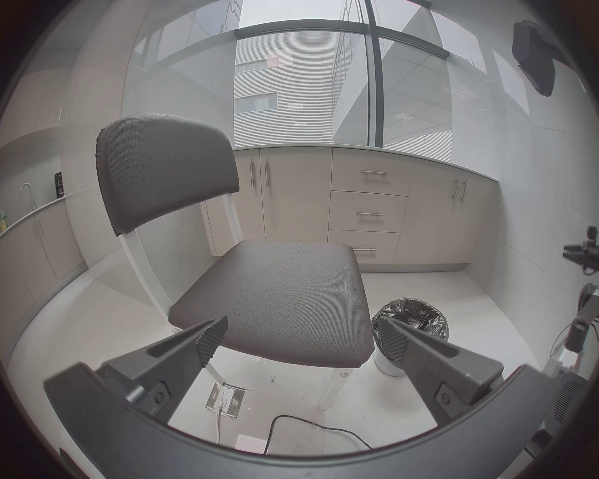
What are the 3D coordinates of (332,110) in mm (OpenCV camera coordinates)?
(262, -1038, 1062)

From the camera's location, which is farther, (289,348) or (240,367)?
(240,367)

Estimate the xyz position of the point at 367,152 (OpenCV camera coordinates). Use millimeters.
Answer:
(342, -440, 715)

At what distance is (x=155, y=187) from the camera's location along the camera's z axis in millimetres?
207

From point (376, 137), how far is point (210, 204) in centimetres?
125.6

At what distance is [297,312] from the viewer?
0.252 m

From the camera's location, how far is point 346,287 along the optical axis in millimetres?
306

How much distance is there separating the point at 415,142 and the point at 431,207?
66.9 centimetres

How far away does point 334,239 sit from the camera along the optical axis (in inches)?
37.45

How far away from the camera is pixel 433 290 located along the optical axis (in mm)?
861

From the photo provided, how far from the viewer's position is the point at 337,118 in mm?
1091

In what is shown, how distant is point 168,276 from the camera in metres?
0.656

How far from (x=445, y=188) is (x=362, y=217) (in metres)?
0.559

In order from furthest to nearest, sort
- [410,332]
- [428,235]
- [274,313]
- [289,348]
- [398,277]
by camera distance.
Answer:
[398,277]
[428,235]
[274,313]
[289,348]
[410,332]

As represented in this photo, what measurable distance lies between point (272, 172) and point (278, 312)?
0.738 meters

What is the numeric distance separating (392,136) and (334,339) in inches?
56.65

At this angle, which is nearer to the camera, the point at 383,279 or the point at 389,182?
the point at 389,182

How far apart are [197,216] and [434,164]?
1.413 meters

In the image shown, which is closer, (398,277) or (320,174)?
(320,174)

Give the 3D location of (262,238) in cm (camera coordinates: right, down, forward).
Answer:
(-22.7, -1.1, 97.7)

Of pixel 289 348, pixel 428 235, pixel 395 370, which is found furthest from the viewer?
pixel 428 235

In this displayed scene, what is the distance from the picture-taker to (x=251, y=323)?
0.228 m

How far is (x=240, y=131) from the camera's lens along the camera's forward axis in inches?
46.49
